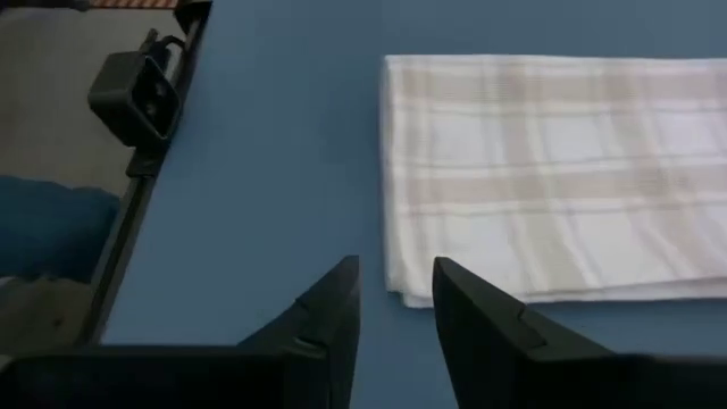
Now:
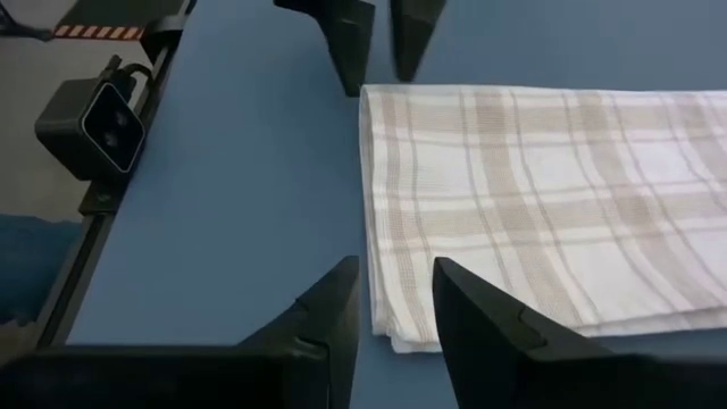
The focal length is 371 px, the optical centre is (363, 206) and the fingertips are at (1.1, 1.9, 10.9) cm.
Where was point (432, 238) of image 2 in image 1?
[446, 204]
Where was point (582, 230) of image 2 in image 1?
[596, 200]
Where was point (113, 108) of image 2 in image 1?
[153, 80]
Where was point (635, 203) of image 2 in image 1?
[654, 175]
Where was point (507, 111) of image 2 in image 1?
[529, 81]
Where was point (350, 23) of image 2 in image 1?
out of view
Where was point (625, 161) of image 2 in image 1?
[647, 133]
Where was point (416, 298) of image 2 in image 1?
[427, 259]
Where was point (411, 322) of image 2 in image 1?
[423, 280]
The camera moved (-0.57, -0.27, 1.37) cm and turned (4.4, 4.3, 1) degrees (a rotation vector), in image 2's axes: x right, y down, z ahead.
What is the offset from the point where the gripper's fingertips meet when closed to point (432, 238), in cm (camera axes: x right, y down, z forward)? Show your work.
Match in image 1: (446, 204)
Lens distortion: small
With the camera's turn undone = (446, 204) rotated by (-4.4, -4.3, -1) degrees = (418, 231)
Disparity in x = 418 - 432 = -14 px
Pixels from centre = 418 - 363 = 55 px
Depth = (focal length · move right - pixels from centre · move ahead) / disparity = (371 · (-0.57) - 55 · 1.37) / (-14) = (-211.47 - 75.35) / (-14) = -286.82 / (-14) = 20.5 cm
Right of the camera = (x - centre x) · depth / focal length = (432 - 363) · 20.5 / 371 = 3.8 cm
Down from the camera = (y - centre y) · depth / focal length = (238 - 206) · 20.5 / 371 = 1.8 cm
Offset = (right, down, depth) - fingertips = (3.8, 1.8, 20.5) - (1.1, 1.9, 10.9) = (2.7, -0.1, 9.6) cm
Would the fingertips close on that exact spot? no
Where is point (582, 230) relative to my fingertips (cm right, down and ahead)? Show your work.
Match in image 1: (596, 200)
Lens distortion: small
With the camera's turn undone = (596, 200) rotated by (-4.4, -4.3, -1) degrees = (559, 225)
Disparity in x = 559 - 582 = -23 px
Pixels from centre = 559 - 363 = 196 px
Depth = (focal length · move right - pixels from centre · move ahead) / disparity = (371 · (-0.57) - 196 · 1.37) / (-23) = (-211.47 - 268.52) / (-23) = -479.99 / (-23) = 20.9 cm
Right of the camera = (x - centre x) · depth / focal length = (582 - 363) · 20.9 / 371 = 12.3 cm
Down from the camera = (y - centre y) · depth / focal length = (230 - 206) · 20.9 / 371 = 1.4 cm
Offset = (right, down, depth) - fingertips = (12.3, 1.4, 20.9) - (1.1, 1.9, 10.9) = (11.2, -0.5, 10.0) cm
Would the fingertips close on that exact spot? no
